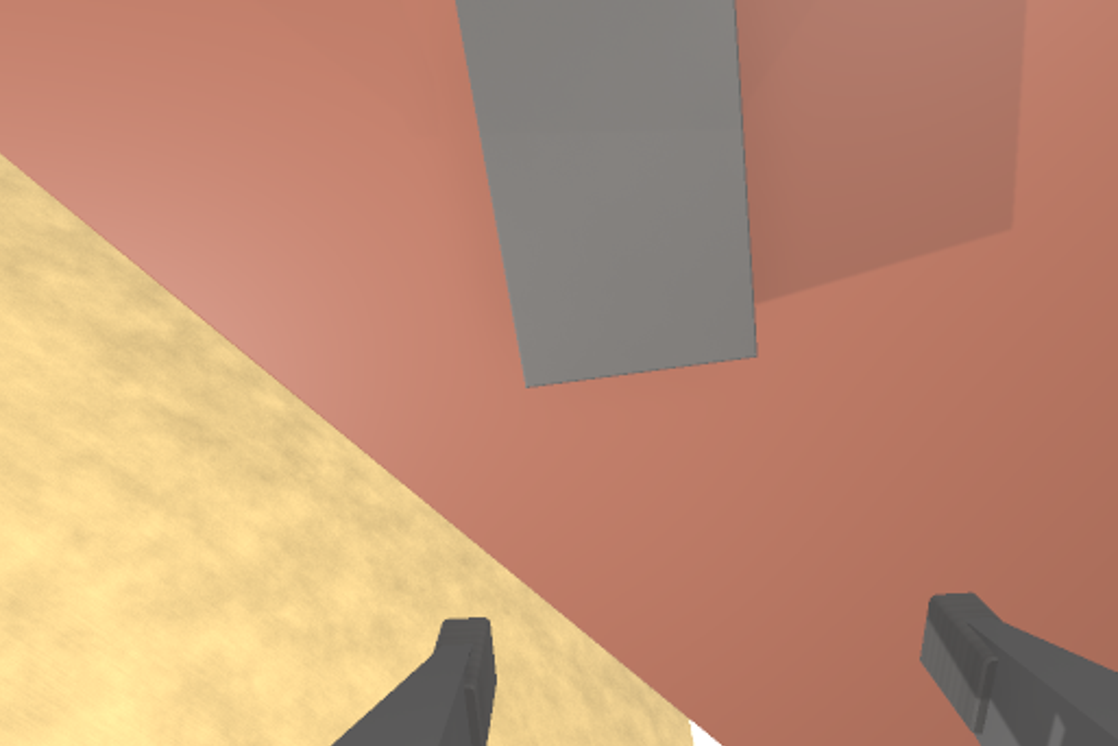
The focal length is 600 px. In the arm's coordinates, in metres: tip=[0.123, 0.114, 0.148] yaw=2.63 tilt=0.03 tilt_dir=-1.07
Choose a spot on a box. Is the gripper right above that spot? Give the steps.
Box: at (613, 140)
Spot straight below the gripper: (645, 391)
Error right in the picture ≈ -0.014 m
Error up in the picture ≈ 0.107 m
Picture right, in the arm's axes = (cos(yaw), sin(yaw)) = (cos(2.63), sin(2.63)) = (-0.872, 0.490)
Picture up, in the arm's axes = (-sin(yaw), cos(yaw)) = (-0.490, -0.872)
Move = error right × picture right + error up × picture up = -0.014 × (-0.872, 0.490) + 0.107 × (-0.490, -0.872) = (-0.040, -0.100) m
Goal = tip + move = (0.123, 0.114) + (-0.040, -0.100) = (0.083, 0.014) m
Length of the move = √((-0.040)² + (-0.100)²) = 0.108 m
Lined up (within 0.02 m)? 0.108 ≥ 0.02, so no
